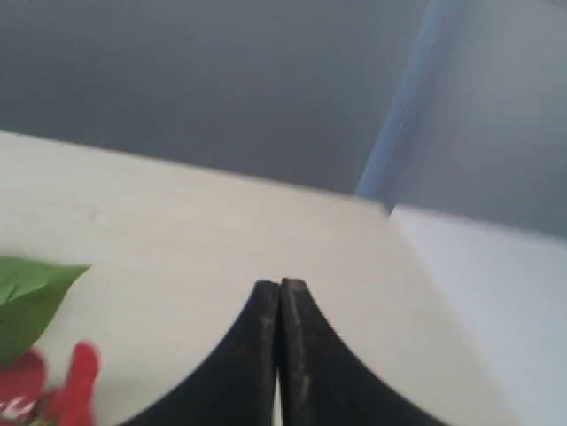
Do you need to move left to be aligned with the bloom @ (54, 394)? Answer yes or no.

Yes.

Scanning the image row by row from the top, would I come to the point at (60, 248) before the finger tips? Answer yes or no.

Yes.

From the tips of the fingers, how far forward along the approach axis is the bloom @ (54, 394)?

5.5 inches or so.

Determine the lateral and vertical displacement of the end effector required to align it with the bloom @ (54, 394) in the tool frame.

You'd move 6.2 inches left and 6.5 inches down.

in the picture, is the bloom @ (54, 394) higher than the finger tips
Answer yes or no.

No.

